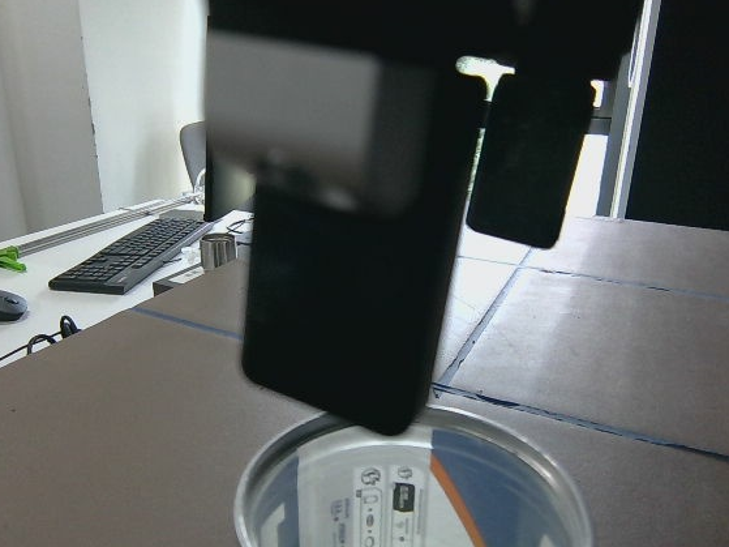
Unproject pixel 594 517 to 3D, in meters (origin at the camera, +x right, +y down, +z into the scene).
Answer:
(0.160, 0.170, 0.421)

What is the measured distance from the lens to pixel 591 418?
539 mm

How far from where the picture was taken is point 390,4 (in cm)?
8.0

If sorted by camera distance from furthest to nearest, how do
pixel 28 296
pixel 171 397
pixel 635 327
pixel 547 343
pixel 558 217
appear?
1. pixel 28 296
2. pixel 635 327
3. pixel 547 343
4. pixel 171 397
5. pixel 558 217

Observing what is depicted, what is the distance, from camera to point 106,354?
0.632 meters

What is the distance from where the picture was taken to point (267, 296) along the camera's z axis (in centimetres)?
11.5

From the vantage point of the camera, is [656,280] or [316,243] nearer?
[316,243]

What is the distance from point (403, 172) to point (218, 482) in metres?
0.415

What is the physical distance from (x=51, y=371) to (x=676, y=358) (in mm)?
647

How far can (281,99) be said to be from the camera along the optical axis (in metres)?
0.085

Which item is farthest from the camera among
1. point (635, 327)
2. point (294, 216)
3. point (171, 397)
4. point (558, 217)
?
point (635, 327)

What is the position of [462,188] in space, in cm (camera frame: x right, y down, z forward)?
(1.6, -1.4, 9.8)

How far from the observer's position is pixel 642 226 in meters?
1.172

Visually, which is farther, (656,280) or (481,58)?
(656,280)

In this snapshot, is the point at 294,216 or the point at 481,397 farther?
the point at 481,397

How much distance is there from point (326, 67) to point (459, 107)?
0.023 metres

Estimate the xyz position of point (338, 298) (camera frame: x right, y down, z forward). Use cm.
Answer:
(-0.5, 0.4, 11.0)

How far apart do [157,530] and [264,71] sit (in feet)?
1.290

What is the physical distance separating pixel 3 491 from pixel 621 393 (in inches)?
20.86

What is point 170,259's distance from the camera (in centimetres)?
121.3

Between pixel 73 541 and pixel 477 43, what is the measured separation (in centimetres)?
41.9

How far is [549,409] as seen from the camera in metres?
0.552

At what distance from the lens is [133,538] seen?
15.49 inches
